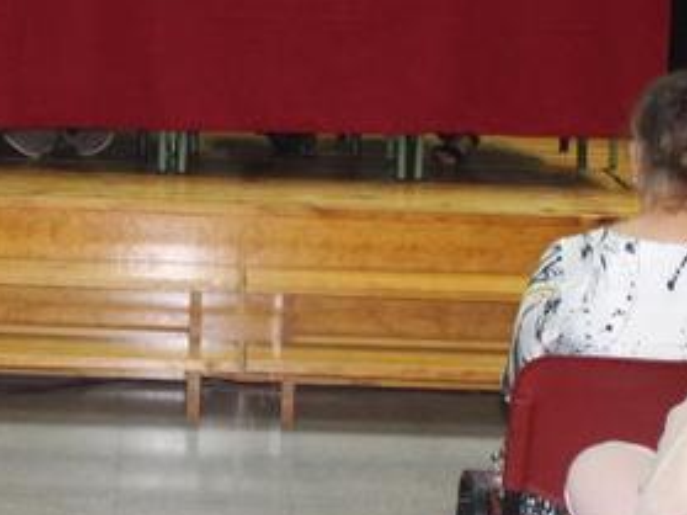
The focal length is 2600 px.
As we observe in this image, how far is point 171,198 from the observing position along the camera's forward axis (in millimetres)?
6401

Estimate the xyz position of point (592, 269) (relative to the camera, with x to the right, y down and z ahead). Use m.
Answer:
(0.36, 0.02, 3.86)

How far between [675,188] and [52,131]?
11.4 ft

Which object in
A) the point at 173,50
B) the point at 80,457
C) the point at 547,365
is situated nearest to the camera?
the point at 547,365

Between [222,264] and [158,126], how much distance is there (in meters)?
0.54

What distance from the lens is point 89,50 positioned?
6.64m

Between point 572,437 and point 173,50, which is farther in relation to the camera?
point 173,50

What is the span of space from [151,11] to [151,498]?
1.70 m

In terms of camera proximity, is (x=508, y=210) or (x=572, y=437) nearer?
(x=572, y=437)

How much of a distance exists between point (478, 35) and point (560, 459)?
3.19 m

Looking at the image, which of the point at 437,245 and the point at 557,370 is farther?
the point at 437,245

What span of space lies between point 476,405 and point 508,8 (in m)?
1.07

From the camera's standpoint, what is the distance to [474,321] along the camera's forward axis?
6.33m

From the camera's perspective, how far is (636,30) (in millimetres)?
6809

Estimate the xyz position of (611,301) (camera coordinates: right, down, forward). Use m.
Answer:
(0.39, 0.06, 3.86)

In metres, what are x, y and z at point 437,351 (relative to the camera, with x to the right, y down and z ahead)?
(0.22, 0.22, 6.25)

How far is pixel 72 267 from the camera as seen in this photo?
6245 millimetres

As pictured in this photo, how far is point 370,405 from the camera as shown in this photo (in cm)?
628

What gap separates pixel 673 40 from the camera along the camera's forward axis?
426 inches

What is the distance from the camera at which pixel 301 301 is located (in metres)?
6.28

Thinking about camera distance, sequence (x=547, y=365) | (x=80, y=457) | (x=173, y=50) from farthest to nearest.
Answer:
(x=173, y=50), (x=80, y=457), (x=547, y=365)

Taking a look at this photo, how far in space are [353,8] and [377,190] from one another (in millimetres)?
473

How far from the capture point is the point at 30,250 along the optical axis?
6309 millimetres
